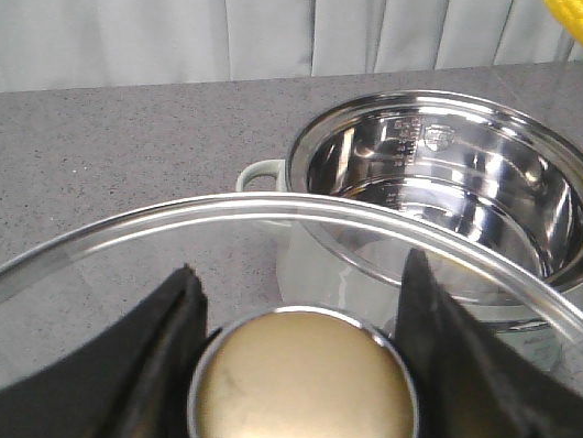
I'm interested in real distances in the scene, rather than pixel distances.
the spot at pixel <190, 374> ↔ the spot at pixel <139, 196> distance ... 19.4 inches
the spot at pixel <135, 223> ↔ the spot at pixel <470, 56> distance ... 28.6 inches
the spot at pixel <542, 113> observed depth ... 27.8 inches
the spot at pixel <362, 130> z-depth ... 18.3 inches
